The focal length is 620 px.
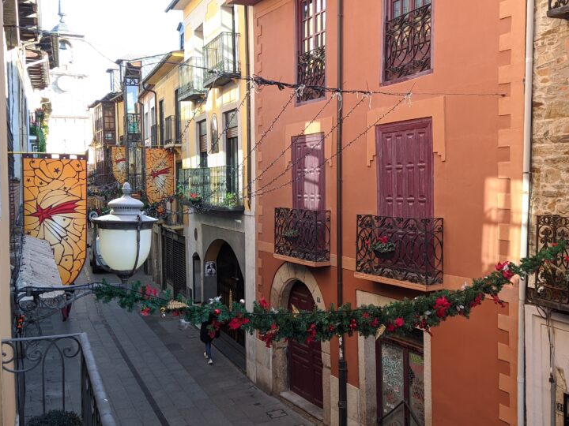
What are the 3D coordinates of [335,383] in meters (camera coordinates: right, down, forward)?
(1.02, 3.40, 12.32)

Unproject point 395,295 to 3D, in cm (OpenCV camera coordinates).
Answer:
(189, 141, 1048)

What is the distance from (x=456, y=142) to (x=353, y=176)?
290 cm

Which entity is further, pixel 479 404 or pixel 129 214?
pixel 479 404

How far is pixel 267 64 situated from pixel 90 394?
11.5 m

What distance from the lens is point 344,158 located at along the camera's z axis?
1208 centimetres

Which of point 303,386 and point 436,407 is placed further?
point 303,386

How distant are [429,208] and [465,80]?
6.85 ft

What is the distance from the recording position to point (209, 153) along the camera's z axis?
66.9 feet

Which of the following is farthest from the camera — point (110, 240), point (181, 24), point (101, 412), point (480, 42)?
point (181, 24)

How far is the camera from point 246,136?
16.4 metres

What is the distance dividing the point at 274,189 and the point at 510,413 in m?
8.11

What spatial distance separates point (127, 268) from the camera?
18.3 feet

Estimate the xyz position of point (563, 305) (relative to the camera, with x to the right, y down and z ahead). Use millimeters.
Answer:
(3184, 1062, 6921)

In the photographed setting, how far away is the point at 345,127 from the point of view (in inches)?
473

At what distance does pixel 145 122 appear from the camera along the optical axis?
34.0m

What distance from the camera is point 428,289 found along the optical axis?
368 inches

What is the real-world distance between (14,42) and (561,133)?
13027 millimetres

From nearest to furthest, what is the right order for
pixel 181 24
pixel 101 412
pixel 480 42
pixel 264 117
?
pixel 101 412, pixel 480 42, pixel 264 117, pixel 181 24

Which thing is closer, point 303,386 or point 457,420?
point 457,420

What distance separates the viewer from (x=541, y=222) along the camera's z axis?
7.37 metres

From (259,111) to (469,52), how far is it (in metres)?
7.45

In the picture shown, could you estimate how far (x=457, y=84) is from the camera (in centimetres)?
916
